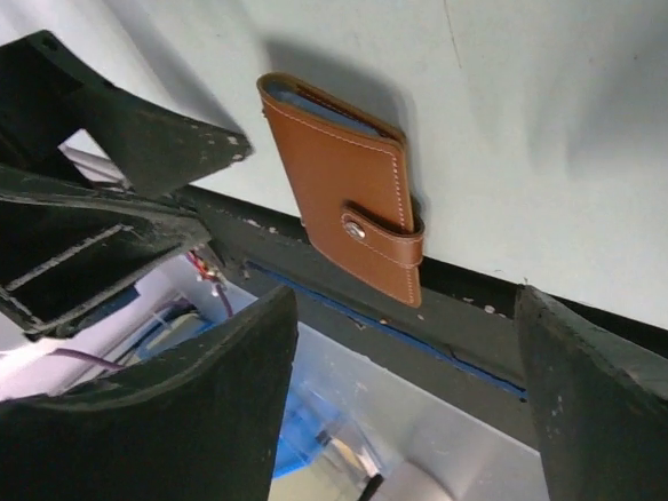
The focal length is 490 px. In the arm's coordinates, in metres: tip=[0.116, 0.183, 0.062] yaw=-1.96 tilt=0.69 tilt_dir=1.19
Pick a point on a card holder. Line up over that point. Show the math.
Card holder: pixel (341, 148)
Spot straight below the gripper: (496, 200)
Error right in the picture: about -0.059 m
Error up in the picture: about 0.003 m
Picture right, in the arm's axes = (cos(yaw), sin(yaw)) = (cos(-1.96), sin(-1.96)) = (-0.379, -0.925)
Picture up, in the arm's axes = (-sin(yaw), cos(yaw)) = (0.925, -0.379)
Move = error right * picture right + error up * picture up = -0.059 * (-0.379, -0.925) + 0.003 * (0.925, -0.379) = (0.025, 0.053) m
Target = tip + move = (0.116, 0.183) + (0.025, 0.053) = (0.141, 0.236) m
Distance to move = sqrt(0.025^2 + 0.053^2) = 0.059 m
Lined up before the move (within 0.02 m)? 0.059 >= 0.02, so no
